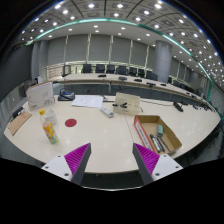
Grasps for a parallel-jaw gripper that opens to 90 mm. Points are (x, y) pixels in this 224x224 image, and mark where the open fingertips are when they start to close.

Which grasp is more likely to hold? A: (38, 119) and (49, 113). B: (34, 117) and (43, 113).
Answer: A

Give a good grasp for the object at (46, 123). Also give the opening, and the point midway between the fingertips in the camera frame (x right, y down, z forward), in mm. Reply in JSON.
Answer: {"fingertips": [[39, 118], [48, 114]], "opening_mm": 56, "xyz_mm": [-324, 22, 317]}

